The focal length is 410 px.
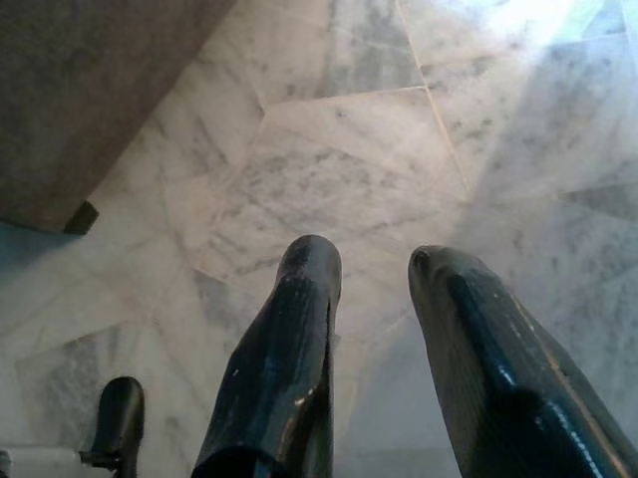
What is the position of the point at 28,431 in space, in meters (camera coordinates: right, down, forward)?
(-0.483, 0.324, 0.669)

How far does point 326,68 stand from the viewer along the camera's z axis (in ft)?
2.756

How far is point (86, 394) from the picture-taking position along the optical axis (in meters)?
0.684

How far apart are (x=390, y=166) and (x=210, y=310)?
0.429 metres

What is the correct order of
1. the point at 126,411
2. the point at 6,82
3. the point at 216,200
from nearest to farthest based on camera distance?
the point at 6,82
the point at 126,411
the point at 216,200

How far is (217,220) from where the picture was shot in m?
0.756

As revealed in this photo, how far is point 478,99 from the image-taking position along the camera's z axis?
0.818 meters

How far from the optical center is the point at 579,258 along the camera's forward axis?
73.6 centimetres

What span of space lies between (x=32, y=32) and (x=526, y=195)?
0.785 metres

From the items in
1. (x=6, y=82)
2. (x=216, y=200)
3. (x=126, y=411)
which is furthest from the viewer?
(x=216, y=200)

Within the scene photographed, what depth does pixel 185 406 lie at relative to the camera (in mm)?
682

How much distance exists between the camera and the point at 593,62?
33.17 inches

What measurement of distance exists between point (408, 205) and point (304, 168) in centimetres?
21.0

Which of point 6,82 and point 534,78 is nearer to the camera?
point 6,82

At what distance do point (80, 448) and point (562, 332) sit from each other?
0.846m

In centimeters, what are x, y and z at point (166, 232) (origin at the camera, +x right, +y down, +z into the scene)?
(-28.4, -0.8, 75.1)

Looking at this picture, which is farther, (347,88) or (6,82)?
(347,88)

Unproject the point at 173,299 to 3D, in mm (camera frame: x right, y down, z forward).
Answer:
(-260, 112, 721)

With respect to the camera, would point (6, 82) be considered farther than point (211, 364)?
No

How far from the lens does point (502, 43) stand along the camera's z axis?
2.802 ft

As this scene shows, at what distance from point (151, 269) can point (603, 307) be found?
0.819 metres

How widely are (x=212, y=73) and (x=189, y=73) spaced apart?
48 mm

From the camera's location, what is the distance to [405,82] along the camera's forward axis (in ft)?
2.717
